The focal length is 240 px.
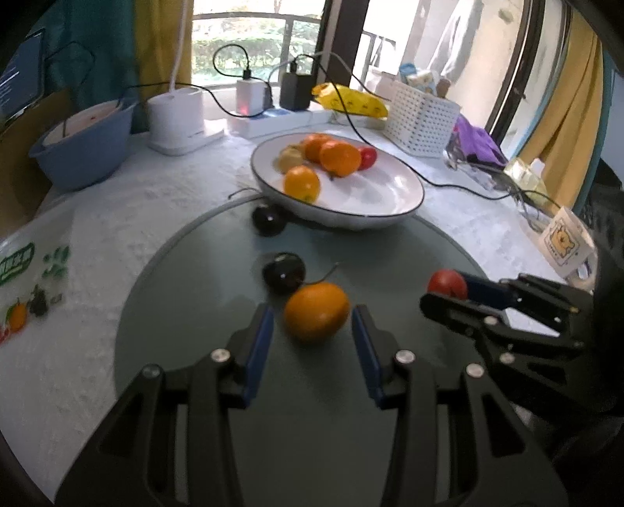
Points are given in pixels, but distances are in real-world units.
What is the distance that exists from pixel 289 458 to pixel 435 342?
121mm

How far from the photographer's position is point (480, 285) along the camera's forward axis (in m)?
0.136

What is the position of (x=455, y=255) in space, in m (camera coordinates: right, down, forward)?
(0.144, 0.003, 0.208)

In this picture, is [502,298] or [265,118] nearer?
[502,298]

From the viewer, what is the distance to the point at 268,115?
1.031ft

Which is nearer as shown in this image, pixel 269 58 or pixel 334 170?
pixel 334 170

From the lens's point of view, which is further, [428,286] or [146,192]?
[146,192]

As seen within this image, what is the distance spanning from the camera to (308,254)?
180 millimetres

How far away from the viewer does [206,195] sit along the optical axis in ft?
0.693

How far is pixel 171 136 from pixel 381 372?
0.351 m

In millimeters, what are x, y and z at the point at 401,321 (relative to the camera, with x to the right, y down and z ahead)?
(63, 48, 153)

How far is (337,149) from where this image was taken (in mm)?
222

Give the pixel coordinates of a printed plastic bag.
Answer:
(27, 281)

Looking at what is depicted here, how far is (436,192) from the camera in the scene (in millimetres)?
288

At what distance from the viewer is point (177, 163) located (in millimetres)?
245

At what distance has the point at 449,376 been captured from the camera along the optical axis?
6.5cm

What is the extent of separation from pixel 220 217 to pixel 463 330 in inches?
7.67

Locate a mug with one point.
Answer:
[565, 245]

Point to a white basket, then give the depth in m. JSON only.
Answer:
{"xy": [424, 118], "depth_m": 0.302}

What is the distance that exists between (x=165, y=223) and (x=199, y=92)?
0.223m

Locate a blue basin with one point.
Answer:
[84, 146]
